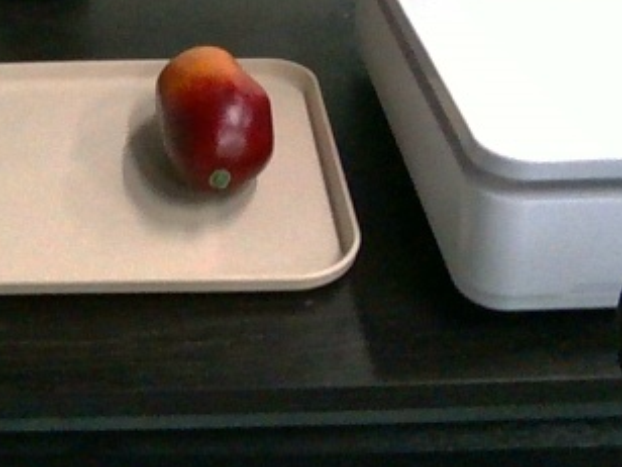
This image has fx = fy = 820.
To grasp the mango seen at [215, 122], what opening width is needed, in cm? Just the number.
5.9
What is the depth value of the mango seen at [215, 122], in cm? Just the number.
41.5
